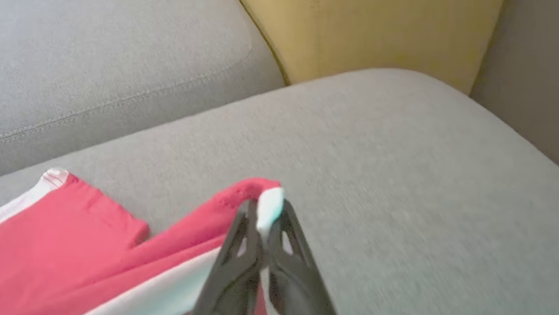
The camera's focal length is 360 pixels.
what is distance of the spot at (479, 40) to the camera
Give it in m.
about 0.536 m
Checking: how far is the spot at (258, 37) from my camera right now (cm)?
about 55.2 cm
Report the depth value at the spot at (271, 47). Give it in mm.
about 563 mm
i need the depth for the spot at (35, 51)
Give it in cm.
about 51.5 cm
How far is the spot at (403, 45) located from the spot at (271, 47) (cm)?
about 19.2 cm
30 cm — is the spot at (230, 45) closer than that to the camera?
no
